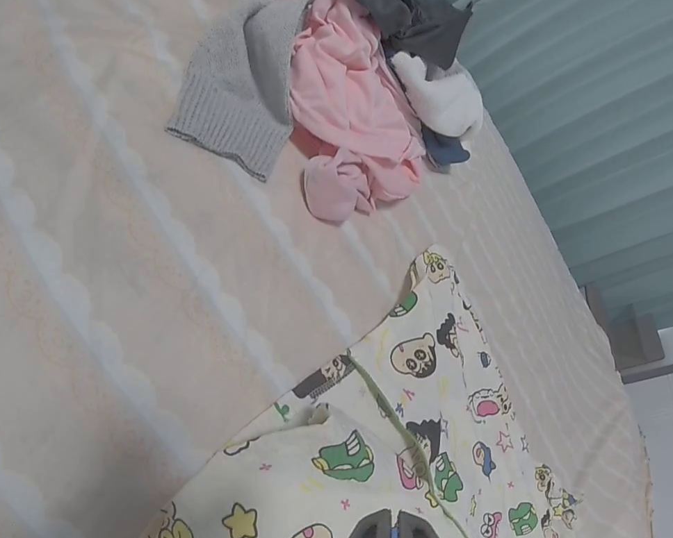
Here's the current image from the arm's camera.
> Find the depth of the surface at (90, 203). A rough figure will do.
19 cm
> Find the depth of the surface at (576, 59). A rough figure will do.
109 cm
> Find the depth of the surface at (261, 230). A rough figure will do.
28 cm
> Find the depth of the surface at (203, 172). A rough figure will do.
26 cm
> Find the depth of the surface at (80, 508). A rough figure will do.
13 cm
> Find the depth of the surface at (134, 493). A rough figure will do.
15 cm
